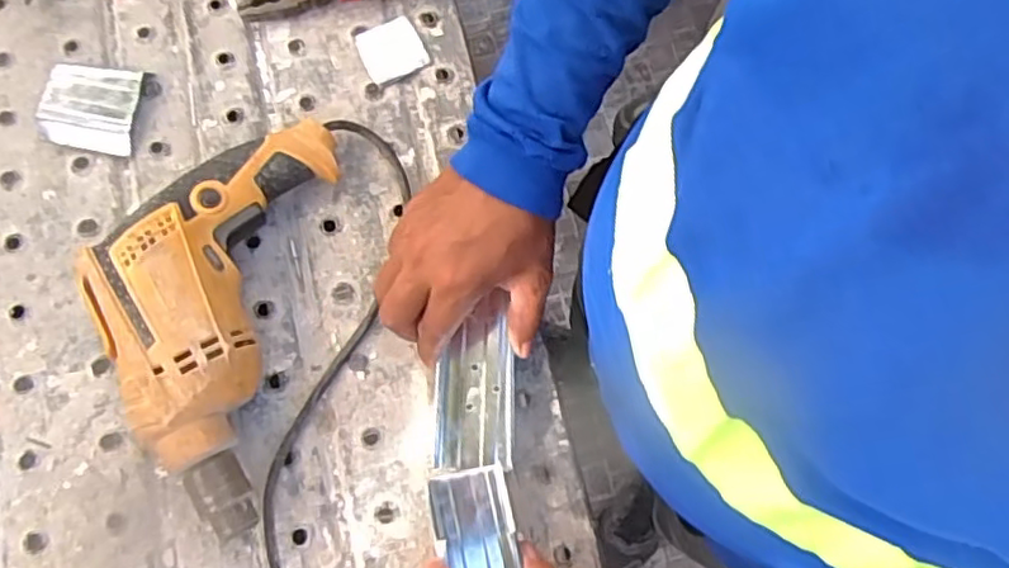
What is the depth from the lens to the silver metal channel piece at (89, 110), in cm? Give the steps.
Edge pixels: (40, 100), (135, 114)
Physical size parallel to the image plane ≈ 6.9 cm
Size in the image = sqrt((135 - 40)^2 + (114 - 100)^2) = 96 px
Focal length ≈ 750 px
Distance from the camera = focal length * physical size / size in the image = 750 * 6.9 / 96 = 53.9 cm
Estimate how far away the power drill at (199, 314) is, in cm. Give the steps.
Edge pixels: (313, 120), (215, 529)
Physical size parallel to the image plane ≈ 26.5 cm
Size in the image = sqrt((313 - 215)^2 + (529 - 120)^2) = 421 px
Distance from the camera = focal length * physical size / size in the image = 750 * 26.5 / 421 = 47.2 cm
